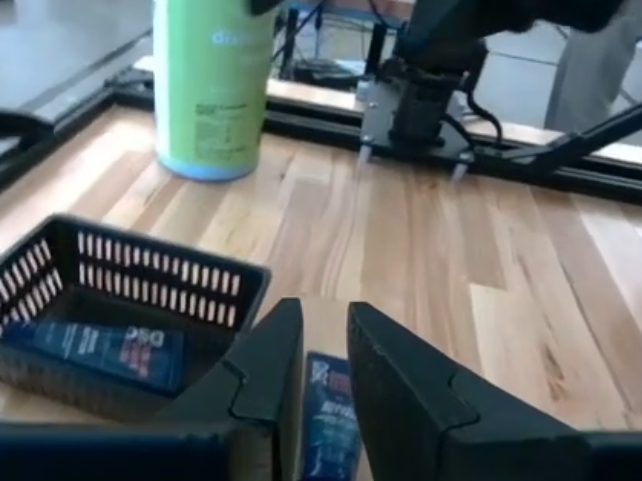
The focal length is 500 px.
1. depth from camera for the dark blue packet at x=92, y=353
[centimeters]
27.5cm
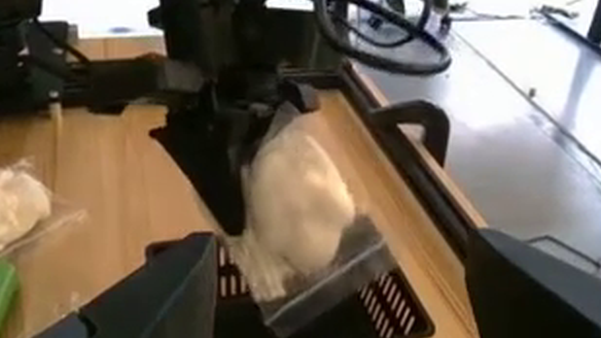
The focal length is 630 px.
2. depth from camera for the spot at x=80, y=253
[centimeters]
47.2cm
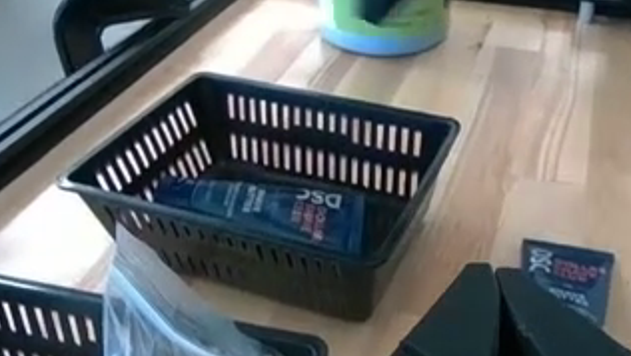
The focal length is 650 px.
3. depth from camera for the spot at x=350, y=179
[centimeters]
35.2cm
